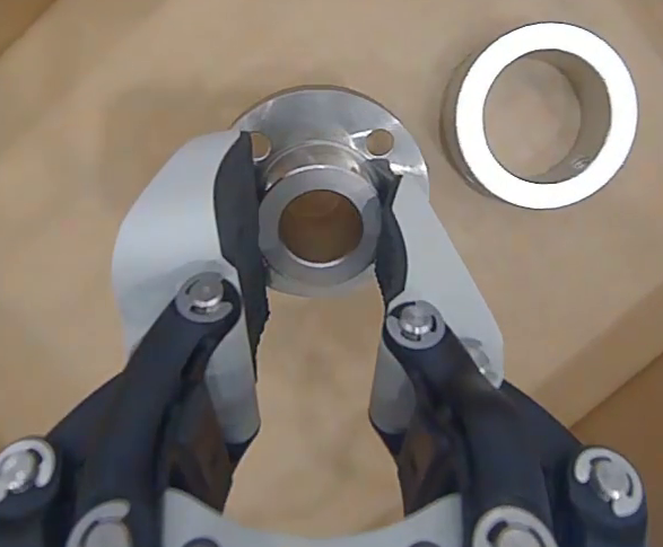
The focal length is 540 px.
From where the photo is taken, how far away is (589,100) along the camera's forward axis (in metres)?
0.149

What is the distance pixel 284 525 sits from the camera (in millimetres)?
186

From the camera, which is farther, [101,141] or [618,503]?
[101,141]

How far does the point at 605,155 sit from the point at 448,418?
0.099 m

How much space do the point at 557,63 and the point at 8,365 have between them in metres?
0.188

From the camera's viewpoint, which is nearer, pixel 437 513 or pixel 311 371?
pixel 437 513

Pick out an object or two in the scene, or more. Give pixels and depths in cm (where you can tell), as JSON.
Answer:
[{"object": "polished ring", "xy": [471, 117]}, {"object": "smooth flanged steel hub", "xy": [313, 122], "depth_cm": 12.6}]

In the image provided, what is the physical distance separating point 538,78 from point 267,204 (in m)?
0.089

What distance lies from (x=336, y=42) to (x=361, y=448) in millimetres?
125

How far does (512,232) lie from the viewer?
0.162m

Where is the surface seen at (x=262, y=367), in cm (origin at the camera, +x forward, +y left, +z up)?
(17.1, 2.1, -2.8)

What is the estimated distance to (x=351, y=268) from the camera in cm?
13.3

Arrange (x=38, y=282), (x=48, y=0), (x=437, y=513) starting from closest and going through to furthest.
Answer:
(x=437, y=513)
(x=48, y=0)
(x=38, y=282)

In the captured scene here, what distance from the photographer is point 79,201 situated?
155 mm

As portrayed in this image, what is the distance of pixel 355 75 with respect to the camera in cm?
14.8

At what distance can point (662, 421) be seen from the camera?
0.163 metres

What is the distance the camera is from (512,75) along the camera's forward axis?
0.150 metres

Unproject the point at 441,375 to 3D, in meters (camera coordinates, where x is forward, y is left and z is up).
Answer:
(0.087, -0.017, -0.015)
